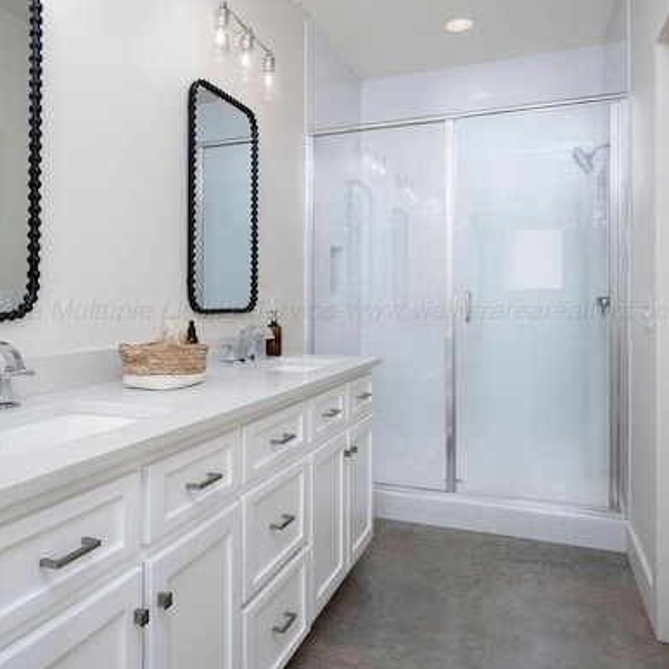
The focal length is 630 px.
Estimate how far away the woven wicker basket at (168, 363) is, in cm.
165.8
